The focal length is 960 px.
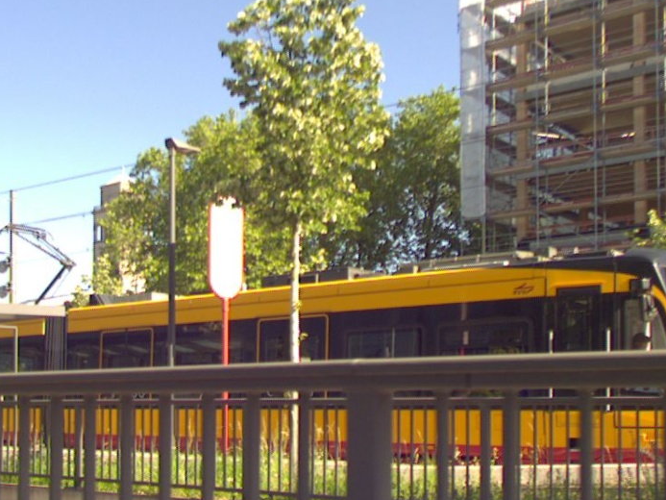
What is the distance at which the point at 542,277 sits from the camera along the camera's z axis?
1436 cm

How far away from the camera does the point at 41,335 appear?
2039 centimetres

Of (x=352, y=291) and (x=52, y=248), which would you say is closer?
(x=352, y=291)

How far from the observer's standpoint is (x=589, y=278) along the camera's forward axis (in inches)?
554

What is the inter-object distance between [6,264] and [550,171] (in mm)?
25451

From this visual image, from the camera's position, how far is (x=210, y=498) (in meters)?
9.48

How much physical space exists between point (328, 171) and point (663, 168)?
39562 mm

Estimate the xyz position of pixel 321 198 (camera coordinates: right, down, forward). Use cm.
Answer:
(-15, -54, 1079)

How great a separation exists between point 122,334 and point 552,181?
33.5 meters

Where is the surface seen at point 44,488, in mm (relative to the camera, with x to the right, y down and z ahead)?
(-3409, 2730, 10817)

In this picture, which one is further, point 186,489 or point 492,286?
point 492,286

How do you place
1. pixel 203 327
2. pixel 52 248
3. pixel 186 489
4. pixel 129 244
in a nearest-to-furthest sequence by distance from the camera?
pixel 186 489 → pixel 203 327 → pixel 52 248 → pixel 129 244

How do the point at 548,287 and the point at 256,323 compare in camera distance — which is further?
the point at 256,323

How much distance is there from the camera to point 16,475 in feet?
35.6

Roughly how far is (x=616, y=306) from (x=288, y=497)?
22.3 ft

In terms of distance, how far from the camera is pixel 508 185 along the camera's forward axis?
5332 centimetres

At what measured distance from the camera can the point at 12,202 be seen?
37736mm

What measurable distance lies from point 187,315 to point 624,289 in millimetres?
7892

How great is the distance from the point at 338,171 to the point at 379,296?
17.1ft

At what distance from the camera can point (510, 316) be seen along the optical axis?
47.5 ft

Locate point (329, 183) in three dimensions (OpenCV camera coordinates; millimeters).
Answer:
(-74, -677, 10455)

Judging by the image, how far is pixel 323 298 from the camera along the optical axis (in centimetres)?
1637

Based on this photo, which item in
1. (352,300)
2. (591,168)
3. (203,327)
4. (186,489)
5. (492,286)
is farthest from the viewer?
(591,168)
